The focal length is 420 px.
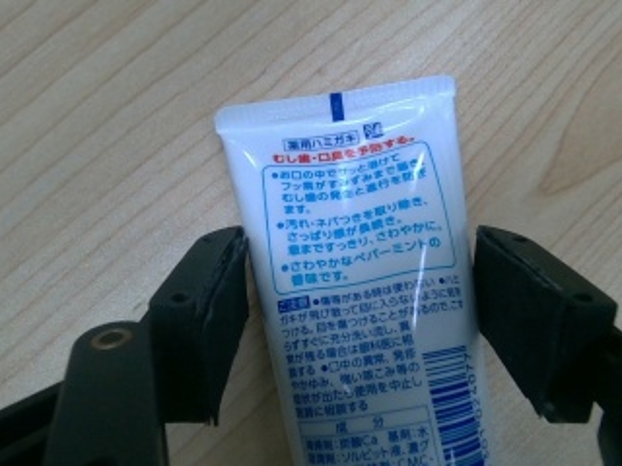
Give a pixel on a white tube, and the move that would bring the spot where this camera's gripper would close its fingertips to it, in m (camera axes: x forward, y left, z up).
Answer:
[358,282], offset (-0.030, 0.001, -0.002)

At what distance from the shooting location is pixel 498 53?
11.6cm

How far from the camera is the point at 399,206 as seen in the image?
0.283 ft

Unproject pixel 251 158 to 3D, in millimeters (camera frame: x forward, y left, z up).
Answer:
(92, 13, 16)

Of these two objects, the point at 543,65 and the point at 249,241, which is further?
the point at 543,65

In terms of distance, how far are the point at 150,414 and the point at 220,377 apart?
0.024 m

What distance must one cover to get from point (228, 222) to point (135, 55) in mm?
53

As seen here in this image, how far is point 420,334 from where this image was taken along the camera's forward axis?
0.081 m

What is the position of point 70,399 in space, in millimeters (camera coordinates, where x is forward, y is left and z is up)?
(54, 31, -21)

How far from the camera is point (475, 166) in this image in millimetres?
114

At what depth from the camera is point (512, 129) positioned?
0.377ft

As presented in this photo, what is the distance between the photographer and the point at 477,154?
0.114 metres

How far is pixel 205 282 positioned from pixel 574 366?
0.063 meters

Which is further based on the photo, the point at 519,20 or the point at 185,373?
the point at 519,20

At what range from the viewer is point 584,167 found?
0.115m

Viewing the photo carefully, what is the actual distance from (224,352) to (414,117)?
6.2 centimetres

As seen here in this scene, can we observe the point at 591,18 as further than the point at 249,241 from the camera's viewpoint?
Yes

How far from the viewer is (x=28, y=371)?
11.1 cm
